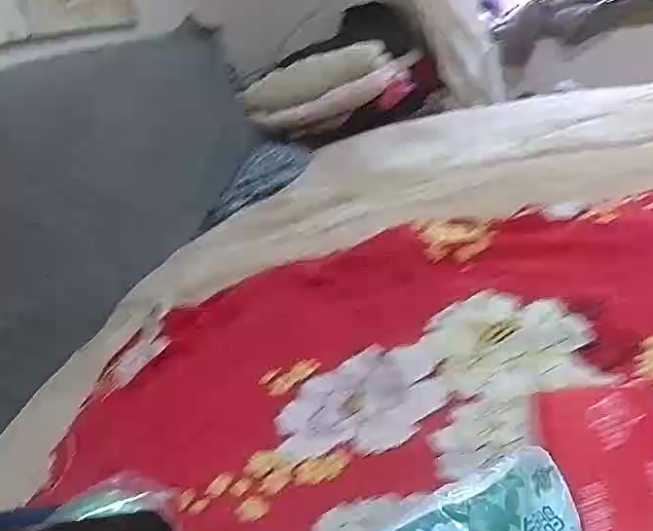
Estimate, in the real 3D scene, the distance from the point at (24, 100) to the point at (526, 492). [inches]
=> 50.8 inches
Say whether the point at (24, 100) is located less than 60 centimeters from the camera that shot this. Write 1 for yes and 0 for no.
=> 0
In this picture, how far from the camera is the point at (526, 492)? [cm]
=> 10.9 centimeters
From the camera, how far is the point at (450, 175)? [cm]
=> 112.0 centimeters
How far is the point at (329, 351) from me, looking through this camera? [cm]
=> 60.2 centimeters
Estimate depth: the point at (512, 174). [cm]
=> 101.1 centimeters
